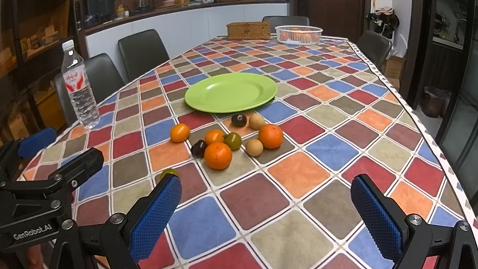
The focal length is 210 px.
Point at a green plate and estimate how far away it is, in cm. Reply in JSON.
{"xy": [232, 91], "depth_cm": 50.5}
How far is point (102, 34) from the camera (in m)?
0.85
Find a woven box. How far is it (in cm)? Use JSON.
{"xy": [243, 29], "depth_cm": 113.9}
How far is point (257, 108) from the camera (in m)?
0.44
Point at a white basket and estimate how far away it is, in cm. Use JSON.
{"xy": [296, 36], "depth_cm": 100.2}
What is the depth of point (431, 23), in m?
1.35
